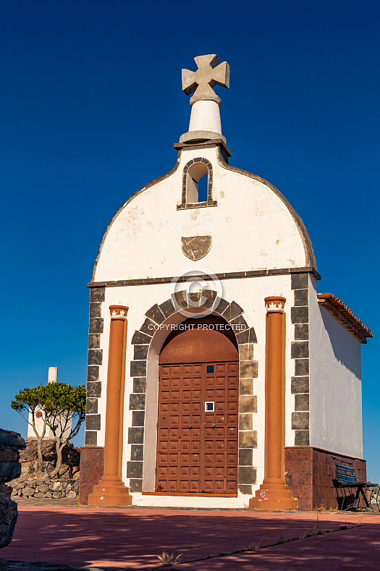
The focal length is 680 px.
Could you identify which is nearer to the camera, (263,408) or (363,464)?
(263,408)

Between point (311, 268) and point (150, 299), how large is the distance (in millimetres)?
3343

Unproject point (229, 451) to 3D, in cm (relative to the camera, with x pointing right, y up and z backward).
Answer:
(77, -322, -1316)

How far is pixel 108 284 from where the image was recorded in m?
14.3

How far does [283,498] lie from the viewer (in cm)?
1179

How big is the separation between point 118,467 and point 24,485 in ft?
21.3

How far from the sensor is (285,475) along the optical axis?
1212cm

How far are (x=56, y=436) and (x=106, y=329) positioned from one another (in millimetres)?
8249

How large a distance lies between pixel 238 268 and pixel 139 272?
84.3 inches

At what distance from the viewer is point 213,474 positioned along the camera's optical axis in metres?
13.2

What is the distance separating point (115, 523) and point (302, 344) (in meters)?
6.04

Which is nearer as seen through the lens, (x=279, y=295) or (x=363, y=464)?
(x=279, y=295)

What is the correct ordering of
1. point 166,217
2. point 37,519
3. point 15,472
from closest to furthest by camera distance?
point 15,472
point 37,519
point 166,217

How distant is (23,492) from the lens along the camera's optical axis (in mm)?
18139

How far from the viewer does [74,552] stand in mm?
4675

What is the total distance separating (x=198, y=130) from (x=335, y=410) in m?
6.69

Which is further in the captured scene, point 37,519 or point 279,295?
point 279,295

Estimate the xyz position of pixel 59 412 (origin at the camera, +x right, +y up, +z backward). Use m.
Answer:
(-4.04, -3.95, -21.18)

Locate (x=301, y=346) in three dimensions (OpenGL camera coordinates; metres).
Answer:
(2.05, -1.12, -12.51)

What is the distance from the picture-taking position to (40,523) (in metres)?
7.30

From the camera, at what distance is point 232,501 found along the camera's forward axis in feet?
40.2

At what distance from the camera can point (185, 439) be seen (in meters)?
13.6

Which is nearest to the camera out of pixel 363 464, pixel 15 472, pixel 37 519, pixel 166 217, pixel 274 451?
pixel 15 472
